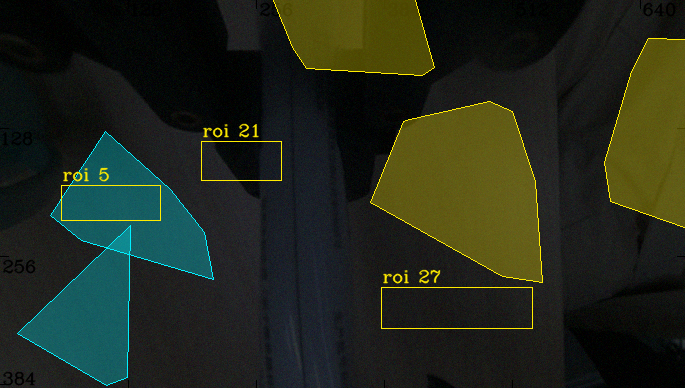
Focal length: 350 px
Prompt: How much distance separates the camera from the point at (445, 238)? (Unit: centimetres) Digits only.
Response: 23.5

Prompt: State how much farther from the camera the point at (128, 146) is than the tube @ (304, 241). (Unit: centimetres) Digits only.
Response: 12.5

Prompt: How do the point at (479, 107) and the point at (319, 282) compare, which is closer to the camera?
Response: point at (319, 282)

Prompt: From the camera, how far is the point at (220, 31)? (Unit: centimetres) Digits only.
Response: 7.6

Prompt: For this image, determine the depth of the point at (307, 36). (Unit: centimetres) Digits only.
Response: 8.2

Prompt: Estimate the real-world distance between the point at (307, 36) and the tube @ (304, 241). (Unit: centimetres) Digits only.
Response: 4.8

